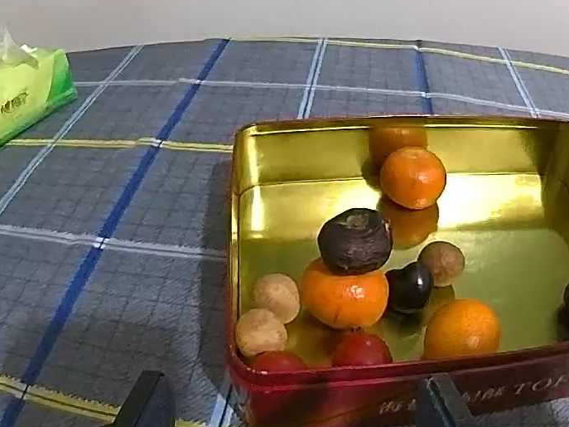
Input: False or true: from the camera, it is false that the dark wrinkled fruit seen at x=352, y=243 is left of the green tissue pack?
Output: true
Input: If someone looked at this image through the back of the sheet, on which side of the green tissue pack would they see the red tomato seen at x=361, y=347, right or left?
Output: left
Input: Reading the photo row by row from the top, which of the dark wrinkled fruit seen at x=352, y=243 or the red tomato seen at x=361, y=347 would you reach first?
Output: the dark wrinkled fruit
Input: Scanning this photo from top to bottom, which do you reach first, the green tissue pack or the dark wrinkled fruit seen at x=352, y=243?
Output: the green tissue pack
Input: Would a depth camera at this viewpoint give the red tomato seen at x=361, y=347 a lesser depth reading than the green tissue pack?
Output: yes
